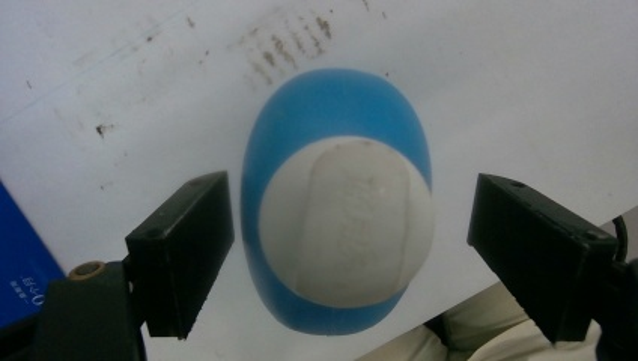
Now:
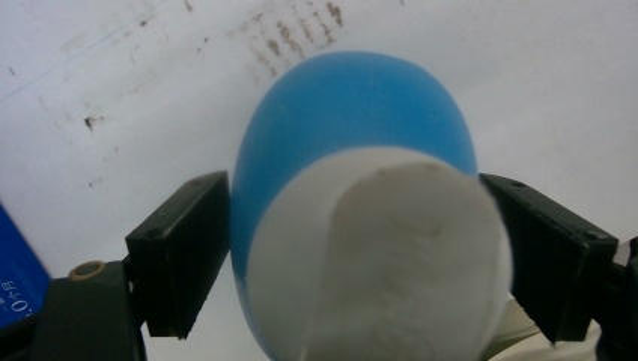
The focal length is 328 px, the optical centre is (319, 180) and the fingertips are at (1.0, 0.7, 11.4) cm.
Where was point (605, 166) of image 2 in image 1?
[574, 161]
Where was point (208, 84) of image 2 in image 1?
[209, 93]
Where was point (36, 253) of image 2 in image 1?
[52, 252]
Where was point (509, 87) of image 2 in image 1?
[483, 92]
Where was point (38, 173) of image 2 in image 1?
[53, 178]
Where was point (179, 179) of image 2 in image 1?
[182, 181]
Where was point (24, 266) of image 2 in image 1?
[41, 264]
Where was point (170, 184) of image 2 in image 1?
[174, 185]
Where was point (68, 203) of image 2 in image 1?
[81, 205]
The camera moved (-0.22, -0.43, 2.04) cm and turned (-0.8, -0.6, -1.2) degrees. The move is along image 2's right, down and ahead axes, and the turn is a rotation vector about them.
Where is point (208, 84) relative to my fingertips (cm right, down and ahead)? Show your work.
In image 1: (209, 93)
Lens distortion: small
Corrected for the turn = (209, 93) rotated by (0.8, 0.6, 1.2) degrees = (214, 86)
Parallax in x = 214 − 208 = 6 px, too small to triangulate
Depth ≈ 21.8 cm
Right of the camera = (x − centre x) × depth ÷ focal length = (208 − 319) × 21.8 ÷ 328 = -7.4 cm
Down from the camera = (y − centre y) × depth ÷ focal length = (84 − 180) × 21.8 ÷ 328 = -6.4 cm
Offset = (right, down, depth) − fingertips = (-7.4, -6.4, 21.8) − (1.0, 0.7, 11.4) = (-8.4, -7.1, 10.4) cm
Between the fingers? no
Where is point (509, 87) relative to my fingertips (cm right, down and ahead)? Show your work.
In image 1: (483, 92)
Lens distortion: small
Corrected for the turn = (483, 92) rotated by (0.8, 0.6, 1.2) degrees = (490, 90)
Parallax in x = 490 − 509 = -19 px
Pixels from centre = 490 − 319 = 171 px
Depth = (focal length × move right − pixels from centre × move ahead) ÷ parallax = (328 × (-0.22) − 171 × 2.04) ÷ (-19) = (-72.16 − 348.84) ÷ (-19) = -421 ÷ (-19) = 22.2 cm
Right of the camera ≈ 13.0 cm
Down from the camera ≈ -6.4 cm
Offset = (right, down, depth) − fingertips = (13.0, -6.4, 22.2) − (1.0, 0.7, 11.4) = (12.0, -7.1, 10.8) cm
Between the fingers? no
